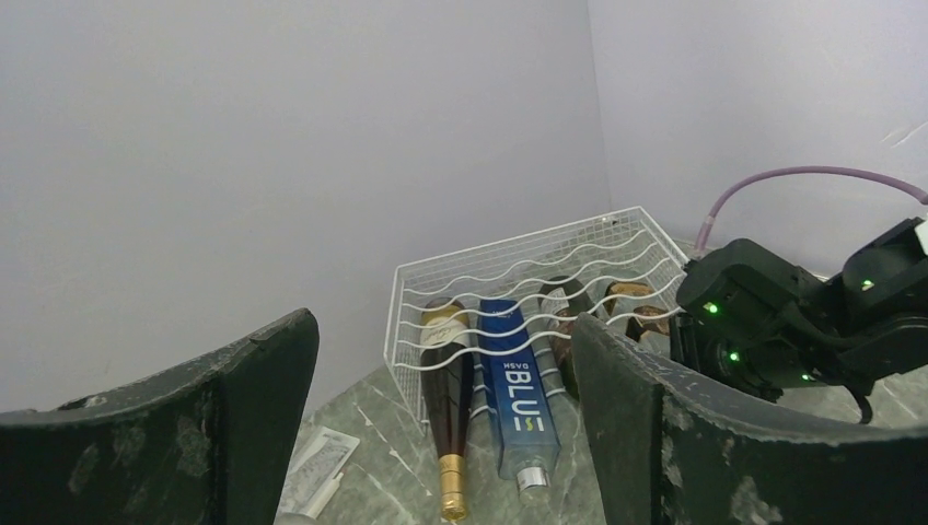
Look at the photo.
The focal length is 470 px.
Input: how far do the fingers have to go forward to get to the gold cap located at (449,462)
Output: 0.08 m
